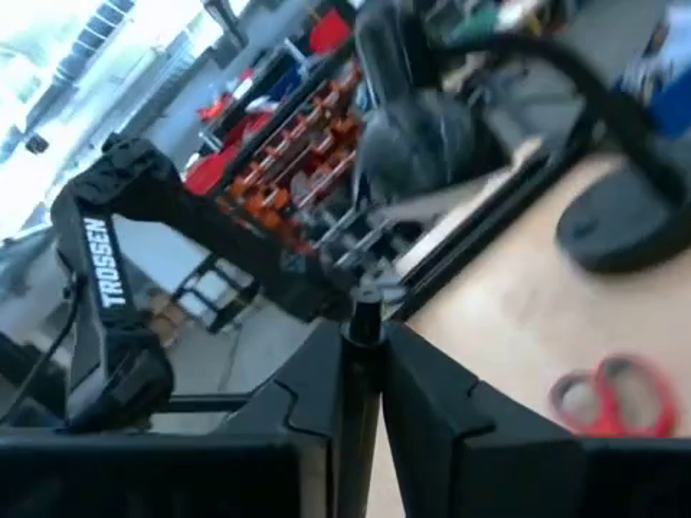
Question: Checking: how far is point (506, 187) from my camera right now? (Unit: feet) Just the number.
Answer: 2.1

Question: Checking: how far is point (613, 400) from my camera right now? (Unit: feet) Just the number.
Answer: 1.0

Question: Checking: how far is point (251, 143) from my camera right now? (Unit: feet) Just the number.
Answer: 7.1

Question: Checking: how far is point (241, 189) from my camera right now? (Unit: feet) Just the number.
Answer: 7.8

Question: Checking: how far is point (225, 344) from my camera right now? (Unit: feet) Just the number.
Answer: 15.9

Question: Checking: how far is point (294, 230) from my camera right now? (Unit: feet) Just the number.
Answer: 8.0

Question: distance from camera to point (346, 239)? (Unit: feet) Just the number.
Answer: 7.4

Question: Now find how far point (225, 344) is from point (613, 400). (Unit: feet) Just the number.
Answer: 15.9

